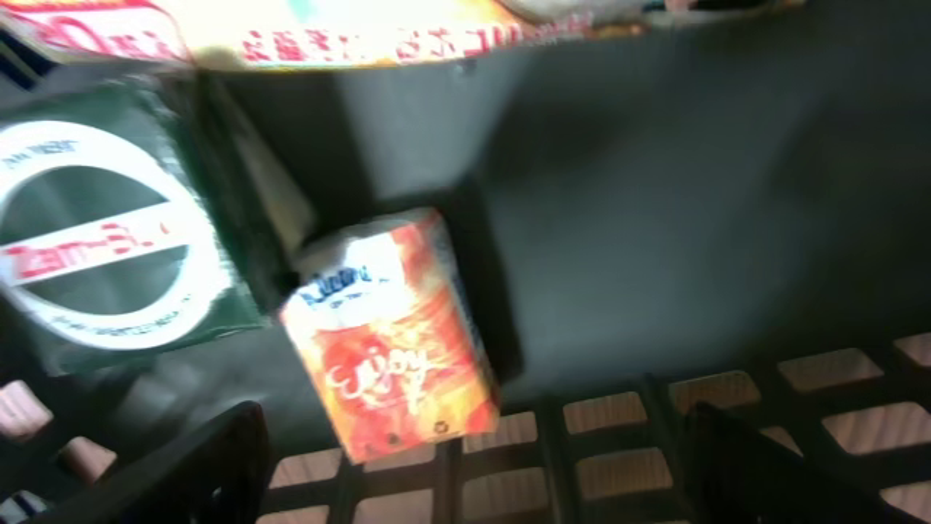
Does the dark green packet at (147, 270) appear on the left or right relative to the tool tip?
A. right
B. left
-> B.
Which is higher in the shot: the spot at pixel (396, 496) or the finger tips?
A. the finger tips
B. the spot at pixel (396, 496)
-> A.
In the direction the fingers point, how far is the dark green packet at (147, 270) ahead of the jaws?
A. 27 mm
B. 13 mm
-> A.
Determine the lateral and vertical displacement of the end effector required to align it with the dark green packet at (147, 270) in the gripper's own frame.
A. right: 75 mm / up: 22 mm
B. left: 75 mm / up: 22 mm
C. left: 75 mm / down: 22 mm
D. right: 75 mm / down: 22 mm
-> B.
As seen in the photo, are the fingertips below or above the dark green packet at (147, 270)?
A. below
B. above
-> A.
